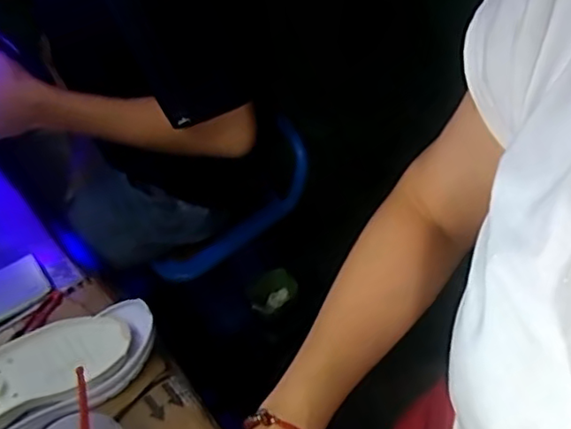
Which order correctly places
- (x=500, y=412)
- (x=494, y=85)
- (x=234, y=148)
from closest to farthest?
(x=500, y=412) → (x=494, y=85) → (x=234, y=148)

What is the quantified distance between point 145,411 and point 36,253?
0.308 metres

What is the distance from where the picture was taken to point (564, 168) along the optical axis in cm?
24.6

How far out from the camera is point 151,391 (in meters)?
0.695

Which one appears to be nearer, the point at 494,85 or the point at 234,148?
the point at 494,85

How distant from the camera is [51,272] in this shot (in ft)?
2.768

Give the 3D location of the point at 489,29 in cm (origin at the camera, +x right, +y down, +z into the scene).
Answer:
(9.6, -8.5, 30.1)

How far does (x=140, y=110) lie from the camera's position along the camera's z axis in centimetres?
78.1

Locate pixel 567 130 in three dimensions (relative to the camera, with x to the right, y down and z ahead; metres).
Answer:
(0.113, -0.032, 0.248)

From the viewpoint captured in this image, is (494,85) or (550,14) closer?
(550,14)

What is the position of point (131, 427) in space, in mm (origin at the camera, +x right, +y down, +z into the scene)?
(-170, 236, 658)

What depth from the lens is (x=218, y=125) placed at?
753 mm

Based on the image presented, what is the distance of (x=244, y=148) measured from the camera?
0.782 metres

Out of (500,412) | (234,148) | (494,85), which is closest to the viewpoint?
(500,412)

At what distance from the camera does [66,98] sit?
779 mm

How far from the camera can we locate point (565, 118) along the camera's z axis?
0.251 m

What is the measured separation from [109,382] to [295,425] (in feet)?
1.224

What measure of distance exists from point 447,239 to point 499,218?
6.88 inches

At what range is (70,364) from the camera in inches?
26.94

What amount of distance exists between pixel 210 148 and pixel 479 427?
0.566m

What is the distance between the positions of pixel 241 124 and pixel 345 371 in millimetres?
430
